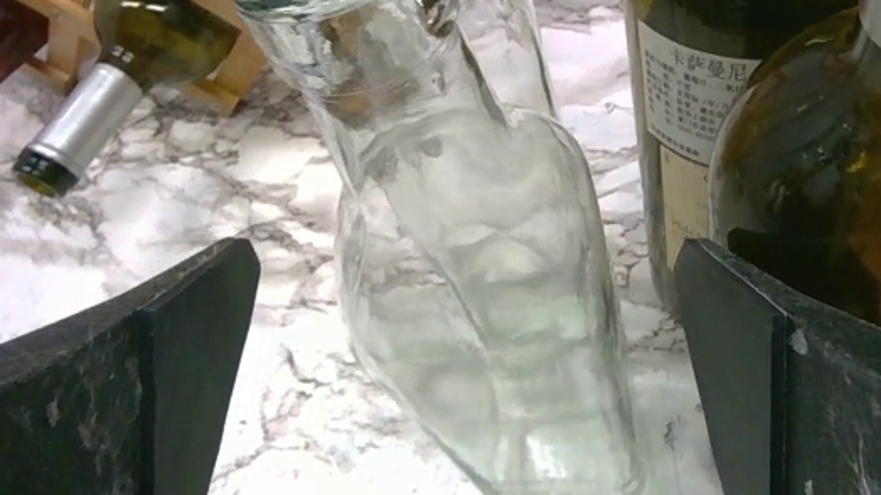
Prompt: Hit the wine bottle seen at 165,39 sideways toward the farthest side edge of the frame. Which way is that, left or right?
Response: Right.

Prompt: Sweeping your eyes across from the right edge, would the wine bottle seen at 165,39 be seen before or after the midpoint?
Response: After.

